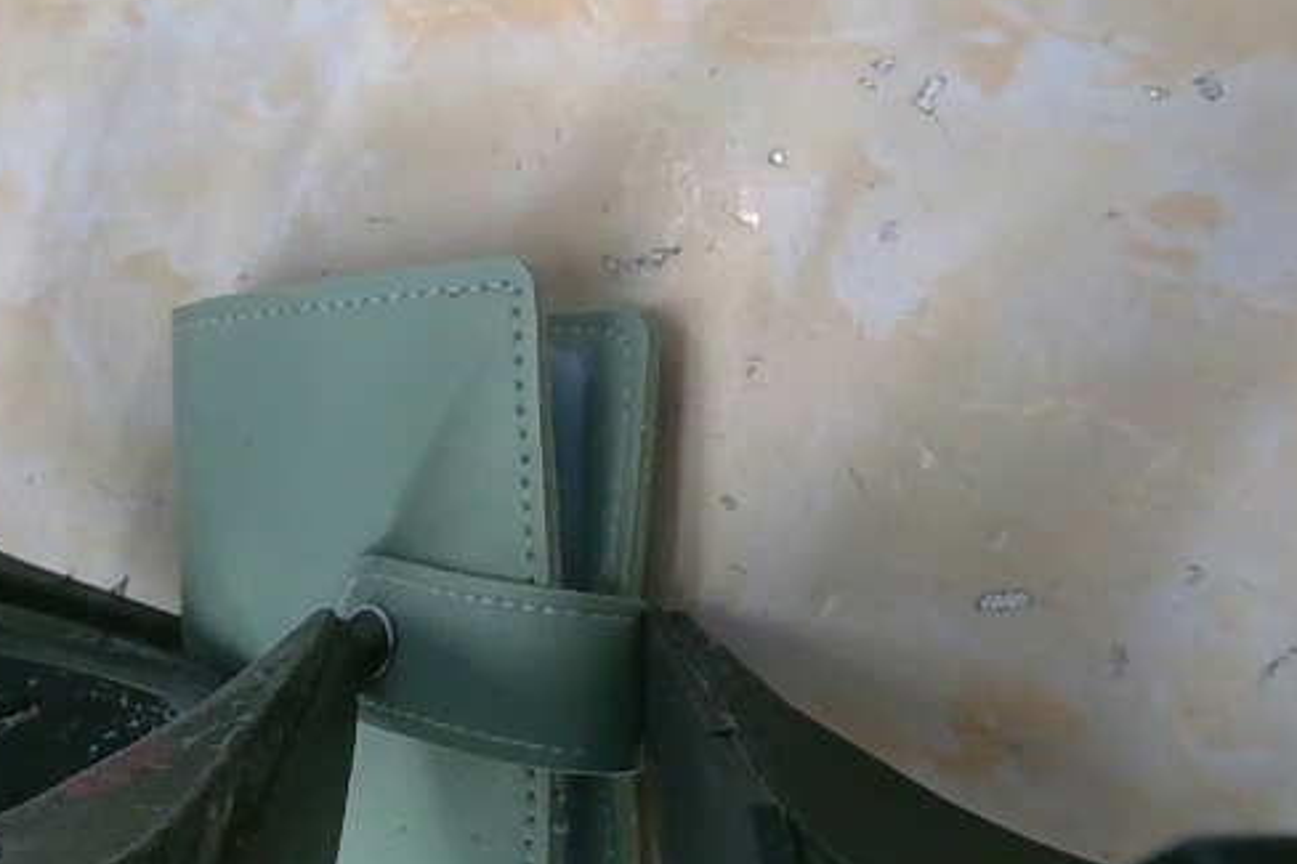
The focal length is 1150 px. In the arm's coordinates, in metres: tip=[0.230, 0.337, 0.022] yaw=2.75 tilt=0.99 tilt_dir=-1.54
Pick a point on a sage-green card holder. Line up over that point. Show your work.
Sage-green card holder: at (413, 421)
Going straight down, the gripper lands at: (504, 633)
Gap right in the image ≈ -0.010 m
Gap up in the image ≈ 0.027 m
Image right, in the arm's axes = (cos(yaw), sin(yaw)) = (cos(2.75), sin(2.75)) = (-0.924, 0.382)
Image up, in the arm's axes = (-sin(yaw), cos(yaw)) = (-0.382, -0.924)
Move = gap right * image right + gap up * image up = -0.010 * (-0.924, 0.382) + 0.027 * (-0.382, -0.924) = (-0.001, -0.029) m
Goal = tip + move = (0.230, 0.337) + (-0.001, -0.029) = (0.229, 0.308) m
Length of the move = sqrt((-0.001)^2 + (-0.029)^2) = 0.029 m
Lined up before moving (within 0.02 m)? 0.029 >= 0.02, so no
